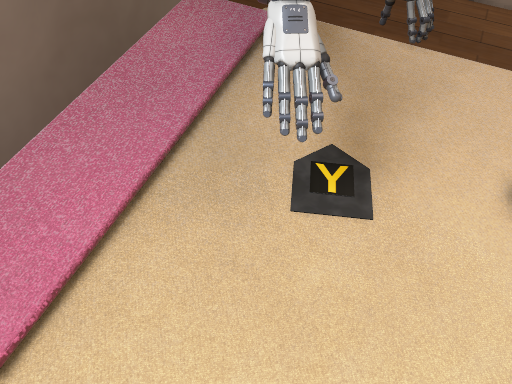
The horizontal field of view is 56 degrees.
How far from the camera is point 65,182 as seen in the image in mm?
746

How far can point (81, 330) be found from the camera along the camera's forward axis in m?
0.61

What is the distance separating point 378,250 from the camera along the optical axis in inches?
28.02

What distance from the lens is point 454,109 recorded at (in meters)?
0.93

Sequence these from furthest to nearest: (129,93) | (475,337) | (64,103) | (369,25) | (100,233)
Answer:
(369,25), (64,103), (129,93), (100,233), (475,337)

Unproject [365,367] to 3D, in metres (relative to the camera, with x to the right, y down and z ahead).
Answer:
(0.137, 0.219, 0.599)

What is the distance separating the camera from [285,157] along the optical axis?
2.715 ft

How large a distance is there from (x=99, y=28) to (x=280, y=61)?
4.806ft

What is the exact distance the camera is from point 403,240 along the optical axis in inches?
28.55

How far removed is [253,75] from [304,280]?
474mm

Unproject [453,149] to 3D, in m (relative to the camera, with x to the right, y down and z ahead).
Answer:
(0.353, -0.076, 0.857)

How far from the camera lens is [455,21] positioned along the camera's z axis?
2518 mm

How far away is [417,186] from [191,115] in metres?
0.41

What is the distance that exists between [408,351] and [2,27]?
1.45m

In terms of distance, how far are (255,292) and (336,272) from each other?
0.396 ft

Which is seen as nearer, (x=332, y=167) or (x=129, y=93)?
(x=332, y=167)

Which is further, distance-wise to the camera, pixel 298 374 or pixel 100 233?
pixel 100 233

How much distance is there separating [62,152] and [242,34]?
0.47 metres

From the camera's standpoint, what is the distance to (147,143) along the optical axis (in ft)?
2.65

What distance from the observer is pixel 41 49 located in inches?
63.85

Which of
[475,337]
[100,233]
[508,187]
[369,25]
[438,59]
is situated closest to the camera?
[475,337]

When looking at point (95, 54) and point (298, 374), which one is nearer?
point (298, 374)

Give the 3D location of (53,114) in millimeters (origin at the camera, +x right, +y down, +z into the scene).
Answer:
(-755, -289, 1785)
